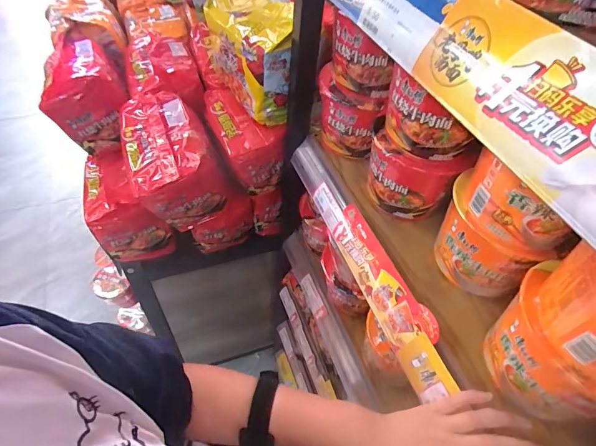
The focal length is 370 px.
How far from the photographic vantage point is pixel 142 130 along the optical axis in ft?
2.066

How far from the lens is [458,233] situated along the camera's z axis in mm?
402

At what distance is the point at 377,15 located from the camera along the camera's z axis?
1.068 feet

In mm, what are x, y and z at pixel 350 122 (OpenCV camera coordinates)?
(75, -145, 533)

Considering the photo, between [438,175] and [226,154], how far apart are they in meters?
0.351

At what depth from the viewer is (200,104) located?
2.320 feet

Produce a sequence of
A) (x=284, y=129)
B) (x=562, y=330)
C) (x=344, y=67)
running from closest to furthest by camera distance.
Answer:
(x=562, y=330)
(x=344, y=67)
(x=284, y=129)

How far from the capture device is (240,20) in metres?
0.588

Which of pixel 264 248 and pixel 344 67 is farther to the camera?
pixel 264 248

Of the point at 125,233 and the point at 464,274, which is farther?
the point at 125,233

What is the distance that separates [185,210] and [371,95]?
0.361m

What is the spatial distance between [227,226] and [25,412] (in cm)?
56.5

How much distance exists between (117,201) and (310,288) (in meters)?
0.394

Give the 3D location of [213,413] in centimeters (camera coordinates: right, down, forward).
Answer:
(-8.5, 19.1, 37.2)

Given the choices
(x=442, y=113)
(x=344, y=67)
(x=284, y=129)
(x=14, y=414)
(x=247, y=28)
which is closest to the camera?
(x=14, y=414)

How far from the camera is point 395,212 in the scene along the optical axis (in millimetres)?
506

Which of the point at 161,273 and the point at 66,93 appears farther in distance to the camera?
the point at 161,273

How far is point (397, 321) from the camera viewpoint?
0.428 meters

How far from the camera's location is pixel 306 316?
890 millimetres

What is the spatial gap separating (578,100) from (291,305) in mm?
825

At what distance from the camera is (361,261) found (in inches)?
18.96

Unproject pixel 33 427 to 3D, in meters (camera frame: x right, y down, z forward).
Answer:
(-0.132, 0.102, 0.185)

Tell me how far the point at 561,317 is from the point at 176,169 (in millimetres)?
513
